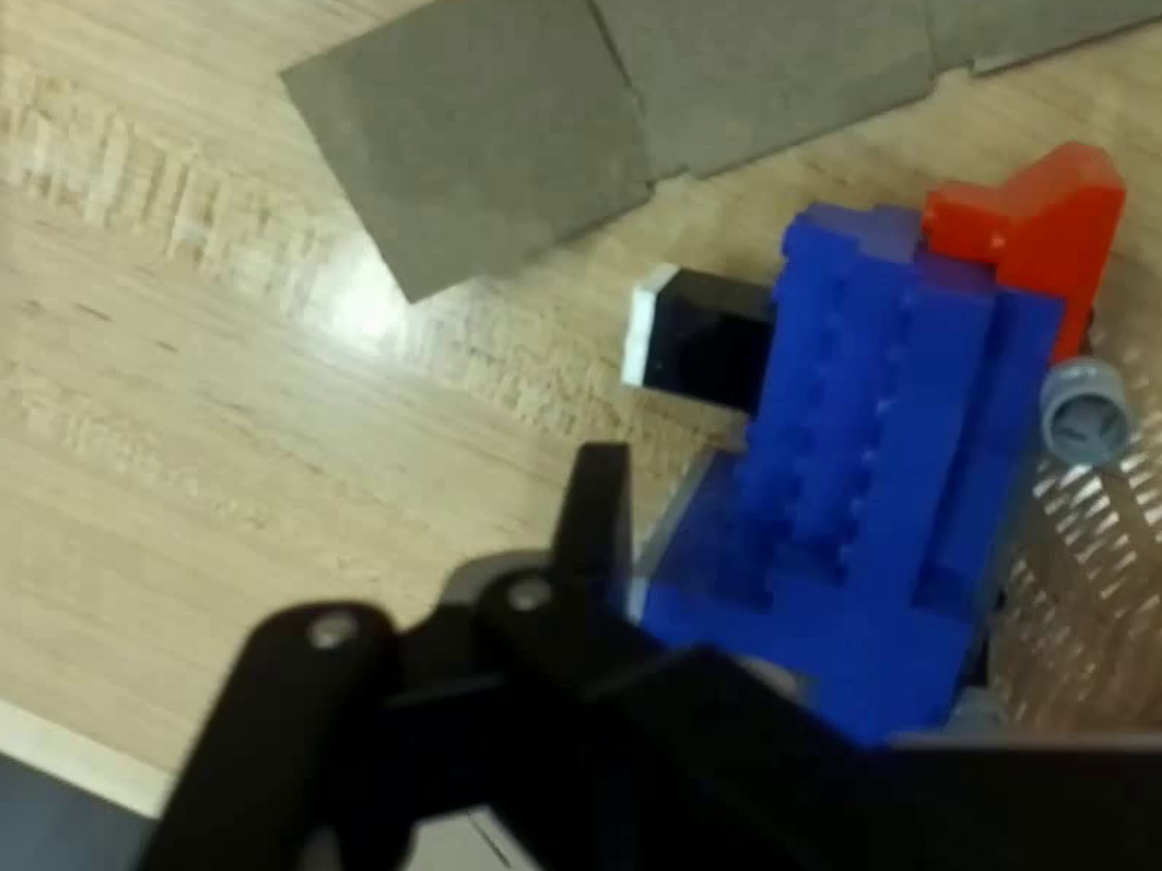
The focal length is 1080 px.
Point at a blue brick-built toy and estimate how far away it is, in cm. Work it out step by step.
Position in the image: (826, 563)
Edges: (784, 667), (958, 259)
Apparent size = sqrt((958 - 784)^2 + (667 - 259)^2) = 444 px
True size: about 6.4 cm
Depth = focal length * true size / apparent size = 1080 * 6.4 / 444 = 15.6 cm
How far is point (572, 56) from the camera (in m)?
0.18
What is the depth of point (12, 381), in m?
0.23
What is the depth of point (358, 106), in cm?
17.9
